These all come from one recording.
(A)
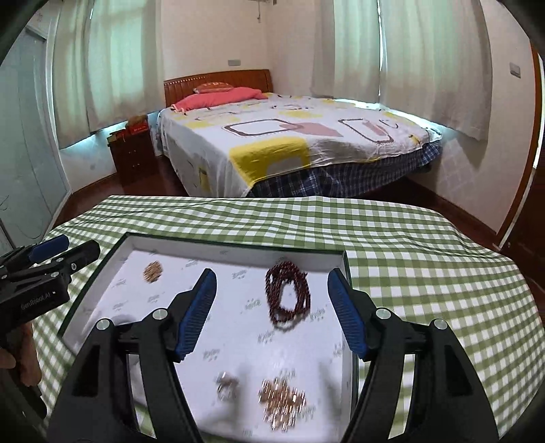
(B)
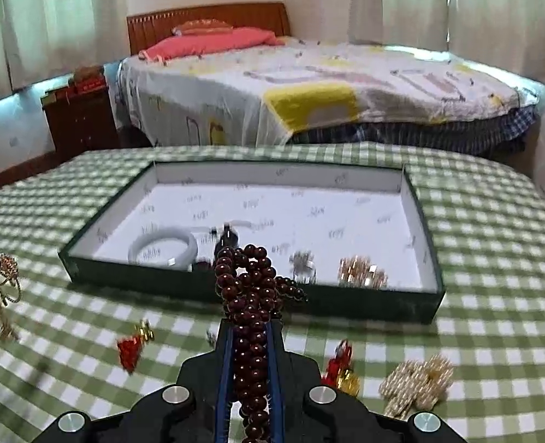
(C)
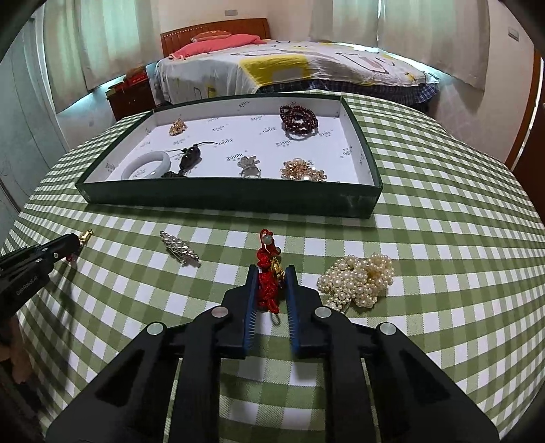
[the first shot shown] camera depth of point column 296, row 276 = 235 mm
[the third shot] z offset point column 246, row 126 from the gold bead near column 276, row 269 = 152 mm
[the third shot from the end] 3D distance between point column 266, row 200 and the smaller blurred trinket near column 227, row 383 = 339 mm
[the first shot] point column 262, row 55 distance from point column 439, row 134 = 2318 mm
